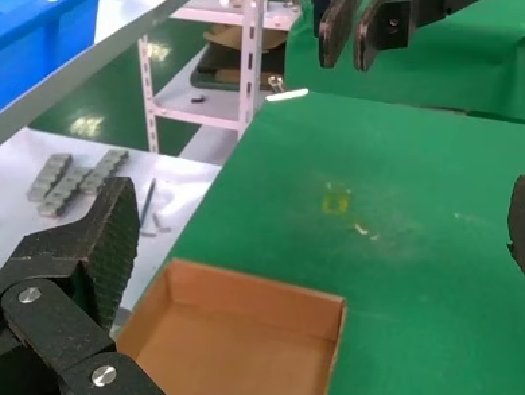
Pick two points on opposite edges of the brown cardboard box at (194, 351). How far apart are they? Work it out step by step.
Physical span ~ 19.0 cm
Edges: (122, 334), (327, 383)
Span in pixels = sqrt((327 - 122)**2 + (383 - 334)**2) = 211 px
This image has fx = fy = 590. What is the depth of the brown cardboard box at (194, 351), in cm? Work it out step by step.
Depth = focal length * physical span / span in pixels = 590 * 19.0 / 211 = 53.1 cm
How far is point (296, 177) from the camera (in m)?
0.789
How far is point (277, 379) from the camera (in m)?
0.529
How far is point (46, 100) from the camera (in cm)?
40.8
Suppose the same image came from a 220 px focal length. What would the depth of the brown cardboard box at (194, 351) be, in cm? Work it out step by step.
Depth = focal length * physical span / span in pixels = 220 * 19.0 / 211 = 19.8 cm
